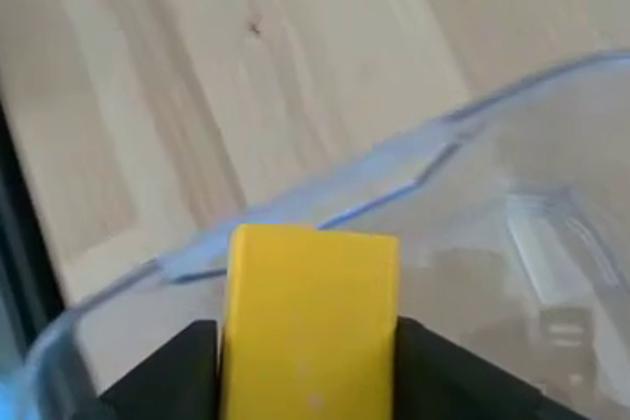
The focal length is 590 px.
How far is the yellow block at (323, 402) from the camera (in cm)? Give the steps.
True span ≈ 2.7 cm
Endpoints: (222, 397), (393, 407)
Span in pixels = √((393 - 222)² + (407 - 397)²) = 171 px
Depth = focal length × true span / span in pixels = 590 × 2.7 / 171 = 9.3 cm
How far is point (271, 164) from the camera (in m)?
0.231
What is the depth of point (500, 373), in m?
0.081
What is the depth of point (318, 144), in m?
0.226
